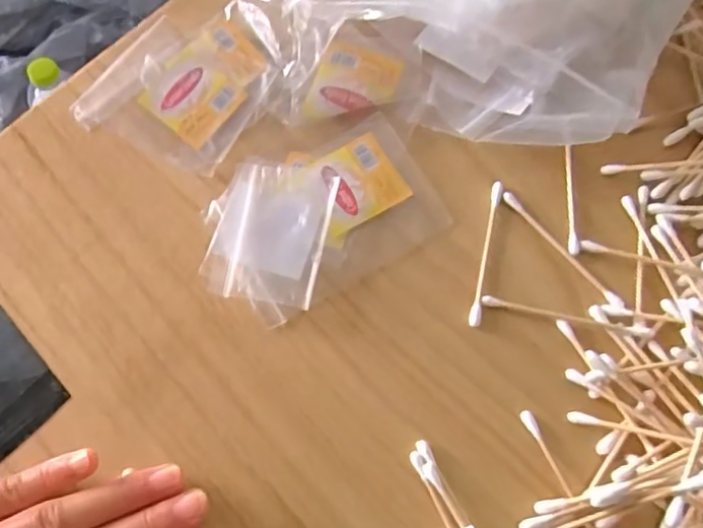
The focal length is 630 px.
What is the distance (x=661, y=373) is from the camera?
0.902ft

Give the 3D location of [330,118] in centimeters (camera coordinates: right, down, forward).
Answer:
(-1.1, -7.2, 31.1)

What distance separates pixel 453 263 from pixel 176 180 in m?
0.138

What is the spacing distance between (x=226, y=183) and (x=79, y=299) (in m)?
0.087

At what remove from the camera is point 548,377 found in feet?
0.906

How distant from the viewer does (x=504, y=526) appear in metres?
0.254

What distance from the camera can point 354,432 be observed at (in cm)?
26.4

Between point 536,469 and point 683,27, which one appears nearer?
point 536,469

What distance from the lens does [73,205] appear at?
29.2 cm

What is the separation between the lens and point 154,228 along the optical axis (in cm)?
28.9

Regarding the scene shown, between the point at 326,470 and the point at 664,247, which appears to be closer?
the point at 326,470

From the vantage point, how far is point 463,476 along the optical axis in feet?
0.853

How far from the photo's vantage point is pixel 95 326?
0.273 meters

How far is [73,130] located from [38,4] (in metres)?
0.659

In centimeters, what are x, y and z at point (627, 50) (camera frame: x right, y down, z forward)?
(12.3, -9.6, 29.3)

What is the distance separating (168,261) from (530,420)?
17.2 cm

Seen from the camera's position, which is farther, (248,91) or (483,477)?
(248,91)

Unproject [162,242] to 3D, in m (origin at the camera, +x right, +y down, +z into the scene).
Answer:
(-0.088, -0.010, 0.287)

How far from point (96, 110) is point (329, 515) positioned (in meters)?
0.222

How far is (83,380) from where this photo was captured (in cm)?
26.5

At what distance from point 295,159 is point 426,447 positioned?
0.472 ft
